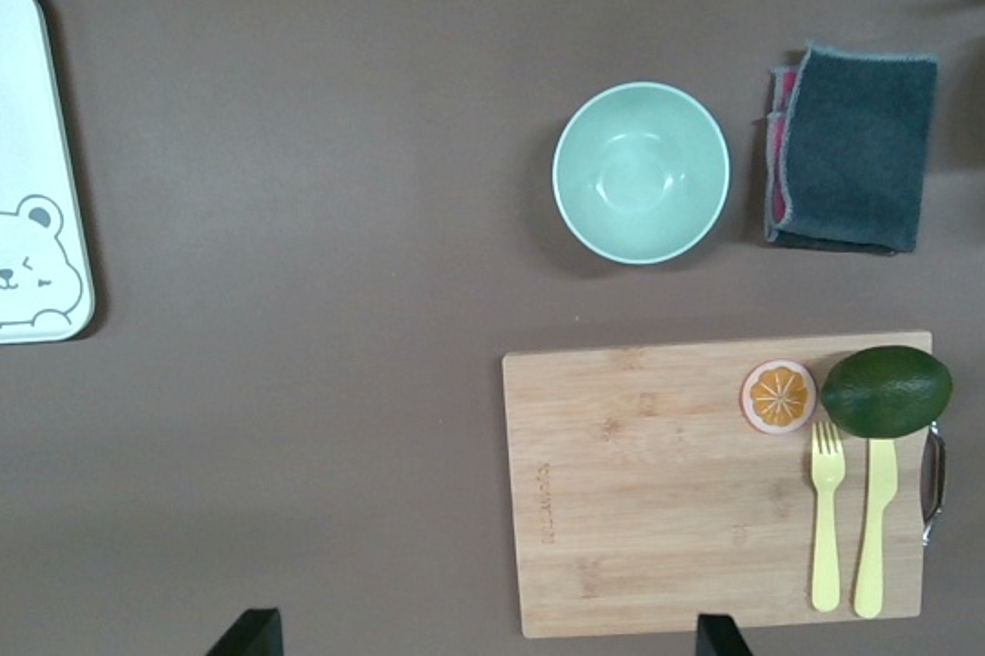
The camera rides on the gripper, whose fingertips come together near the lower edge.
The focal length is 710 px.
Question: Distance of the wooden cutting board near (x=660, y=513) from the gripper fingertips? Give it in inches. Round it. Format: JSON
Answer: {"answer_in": 16}

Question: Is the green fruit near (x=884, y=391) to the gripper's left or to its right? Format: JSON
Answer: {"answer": "right"}

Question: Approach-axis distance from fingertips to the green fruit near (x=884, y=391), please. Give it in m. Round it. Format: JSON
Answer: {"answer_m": 0.32}

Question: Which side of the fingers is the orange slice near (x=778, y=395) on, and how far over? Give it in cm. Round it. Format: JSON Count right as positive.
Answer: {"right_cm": 20}

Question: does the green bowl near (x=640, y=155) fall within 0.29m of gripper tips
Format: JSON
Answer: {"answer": false}

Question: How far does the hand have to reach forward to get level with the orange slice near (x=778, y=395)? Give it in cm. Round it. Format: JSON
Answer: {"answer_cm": 38}

